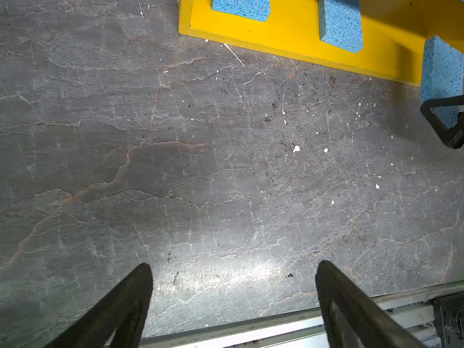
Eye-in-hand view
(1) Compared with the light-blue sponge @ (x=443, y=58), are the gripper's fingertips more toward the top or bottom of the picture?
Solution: Bottom.
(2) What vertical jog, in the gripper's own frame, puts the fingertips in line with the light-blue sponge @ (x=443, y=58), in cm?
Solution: Up 9.2 cm.
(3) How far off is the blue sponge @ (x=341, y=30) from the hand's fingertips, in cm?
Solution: 35.5 cm.
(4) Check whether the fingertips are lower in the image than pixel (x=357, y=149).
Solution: Yes.
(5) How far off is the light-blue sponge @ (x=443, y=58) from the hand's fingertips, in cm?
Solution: 41.1 cm.
